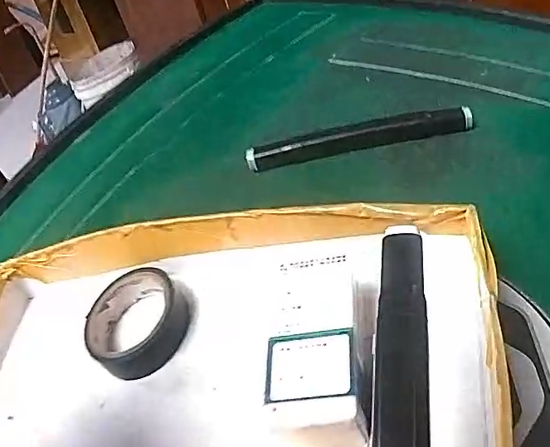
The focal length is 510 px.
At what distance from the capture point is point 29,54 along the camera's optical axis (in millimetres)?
3366

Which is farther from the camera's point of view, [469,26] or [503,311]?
[469,26]

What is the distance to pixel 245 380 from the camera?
22.5 cm

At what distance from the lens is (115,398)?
0.243 meters

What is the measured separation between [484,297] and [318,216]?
0.094 meters

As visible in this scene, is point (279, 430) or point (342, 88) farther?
point (342, 88)

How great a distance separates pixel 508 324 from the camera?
0.208 metres

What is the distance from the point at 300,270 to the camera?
215mm

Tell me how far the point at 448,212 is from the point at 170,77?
38.1 cm

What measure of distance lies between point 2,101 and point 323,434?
4021mm

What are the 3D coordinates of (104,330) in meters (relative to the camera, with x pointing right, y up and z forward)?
(-0.096, -0.053, 0.267)

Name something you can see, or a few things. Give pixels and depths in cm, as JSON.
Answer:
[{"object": "black marker", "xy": [401, 407], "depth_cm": 11.7}]

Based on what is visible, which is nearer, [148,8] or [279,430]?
[279,430]

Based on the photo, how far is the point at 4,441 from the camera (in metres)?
0.248

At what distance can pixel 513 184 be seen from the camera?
27.4 centimetres

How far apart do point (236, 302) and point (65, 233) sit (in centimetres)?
18.4

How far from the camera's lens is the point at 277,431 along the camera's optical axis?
17.1 centimetres

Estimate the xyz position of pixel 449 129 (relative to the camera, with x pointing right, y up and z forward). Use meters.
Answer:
(0.109, 0.065, 0.317)
